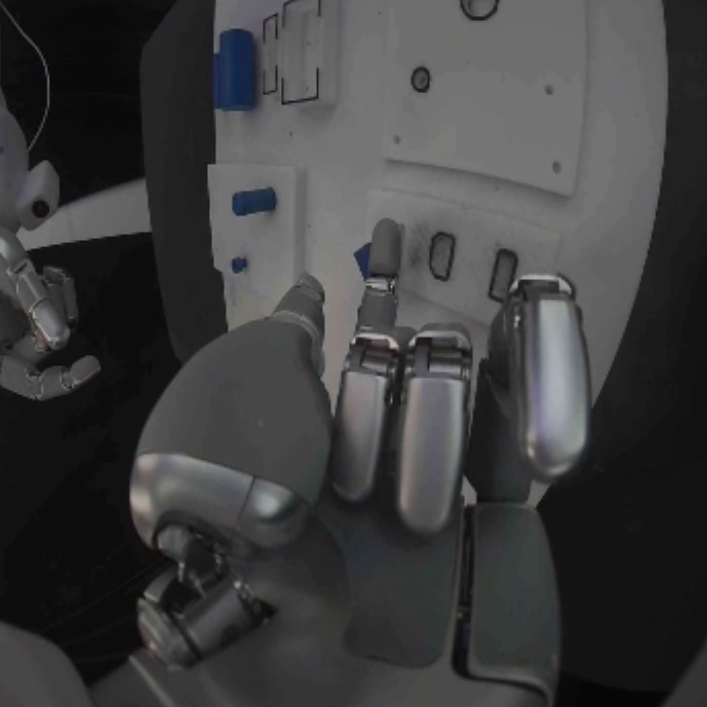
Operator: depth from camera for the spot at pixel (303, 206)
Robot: Approximately 21.4 cm.
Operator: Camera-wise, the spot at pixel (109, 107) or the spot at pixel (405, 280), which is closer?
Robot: The spot at pixel (405, 280).
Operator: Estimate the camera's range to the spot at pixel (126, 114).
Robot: Approximately 82.9 cm.
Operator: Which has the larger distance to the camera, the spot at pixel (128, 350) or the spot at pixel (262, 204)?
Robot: The spot at pixel (128, 350).
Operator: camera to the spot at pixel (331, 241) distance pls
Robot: Approximately 21.3 cm.
